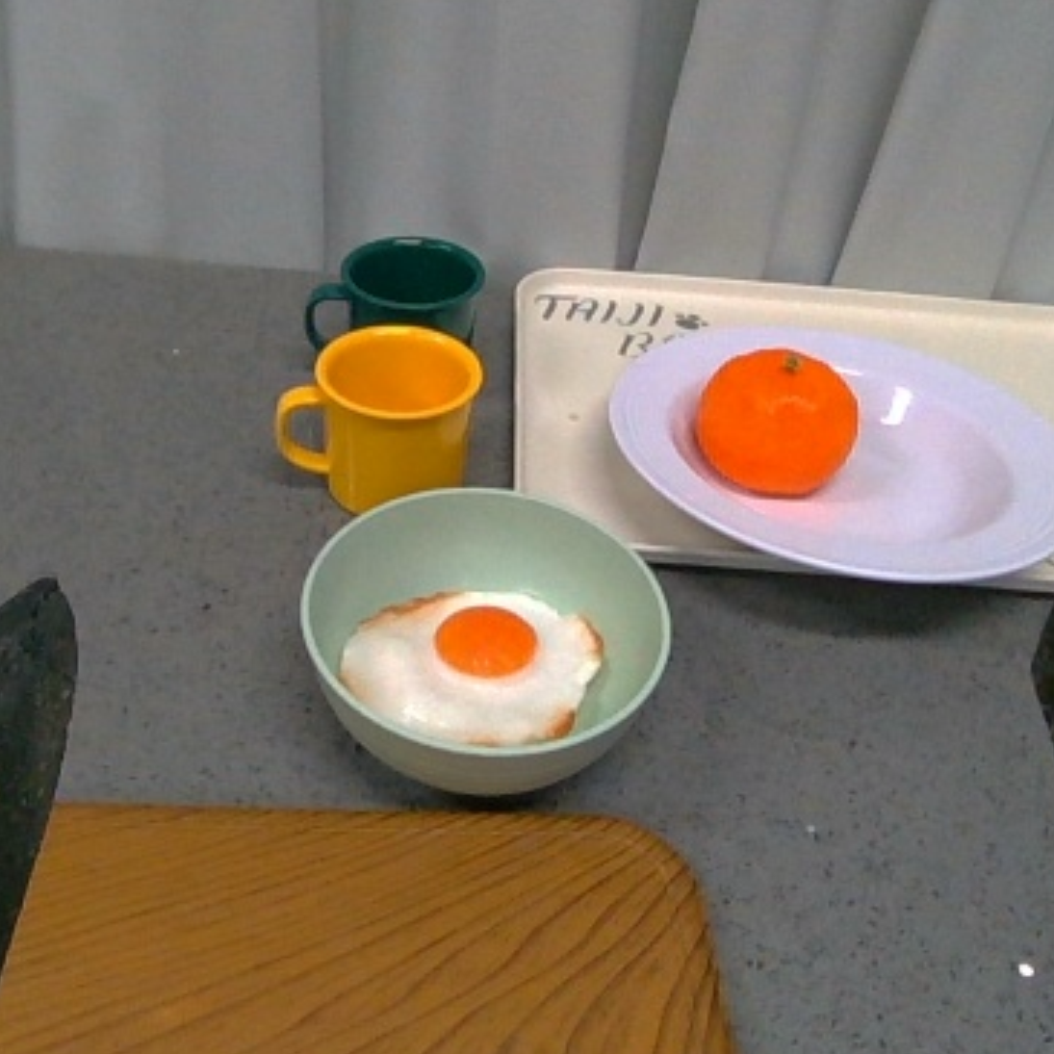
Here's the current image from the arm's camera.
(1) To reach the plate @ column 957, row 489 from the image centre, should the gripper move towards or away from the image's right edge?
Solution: towards
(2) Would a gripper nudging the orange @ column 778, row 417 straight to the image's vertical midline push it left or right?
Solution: left
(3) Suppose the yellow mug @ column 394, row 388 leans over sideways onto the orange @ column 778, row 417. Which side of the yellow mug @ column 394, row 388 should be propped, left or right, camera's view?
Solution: right
